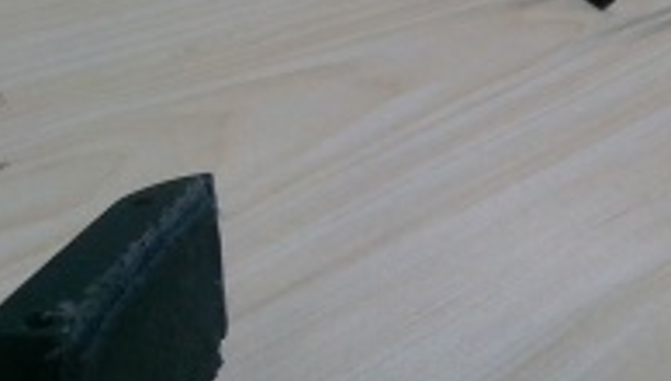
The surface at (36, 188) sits 20.5 cm from the camera.
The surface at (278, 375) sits 16.9 cm from the camera.
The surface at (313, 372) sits 17.0 cm from the camera.
